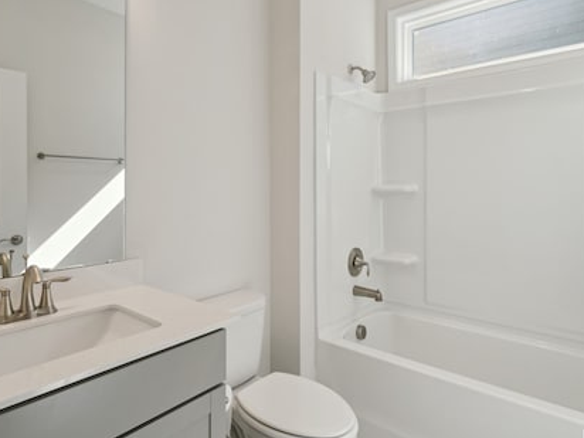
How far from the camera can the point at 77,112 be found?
1.26 m

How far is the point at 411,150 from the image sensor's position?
2.51 metres

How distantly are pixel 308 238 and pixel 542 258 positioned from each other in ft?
4.13

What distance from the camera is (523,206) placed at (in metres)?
2.14

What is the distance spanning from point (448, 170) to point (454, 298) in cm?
78

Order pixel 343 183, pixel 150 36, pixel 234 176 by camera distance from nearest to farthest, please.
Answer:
pixel 150 36
pixel 234 176
pixel 343 183

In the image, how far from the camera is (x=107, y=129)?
4.36ft

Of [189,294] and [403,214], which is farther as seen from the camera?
[403,214]

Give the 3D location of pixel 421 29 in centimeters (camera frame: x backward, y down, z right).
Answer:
(-250, -130, 88)

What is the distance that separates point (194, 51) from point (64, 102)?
627mm

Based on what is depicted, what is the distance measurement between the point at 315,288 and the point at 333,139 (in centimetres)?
85

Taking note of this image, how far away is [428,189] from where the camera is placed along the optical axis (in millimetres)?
2452

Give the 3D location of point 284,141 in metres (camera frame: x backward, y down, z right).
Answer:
(-2.01, -0.43, -0.05)

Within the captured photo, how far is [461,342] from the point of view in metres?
2.29

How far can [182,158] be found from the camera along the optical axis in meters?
1.61

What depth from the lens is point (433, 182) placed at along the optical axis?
2429 millimetres

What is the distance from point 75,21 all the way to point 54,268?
2.79 ft

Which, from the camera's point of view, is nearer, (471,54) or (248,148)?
(248,148)

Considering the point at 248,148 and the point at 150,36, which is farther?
the point at 248,148

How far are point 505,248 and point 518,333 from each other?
1.53 feet

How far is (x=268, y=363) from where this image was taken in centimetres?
213

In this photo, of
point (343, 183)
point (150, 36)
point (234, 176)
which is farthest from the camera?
point (343, 183)

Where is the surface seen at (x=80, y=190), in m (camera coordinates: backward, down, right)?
(-1.28, -0.10, -0.75)
